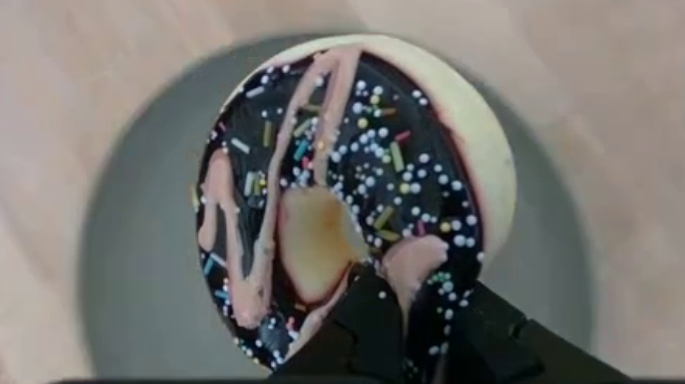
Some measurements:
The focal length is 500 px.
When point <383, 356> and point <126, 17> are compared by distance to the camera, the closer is point <383, 356>.
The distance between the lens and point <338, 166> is 3.6 inches.
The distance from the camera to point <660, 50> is 6.8 inches.
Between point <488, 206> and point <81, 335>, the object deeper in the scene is point <81, 335>.
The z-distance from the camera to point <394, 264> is 3.4 inches.
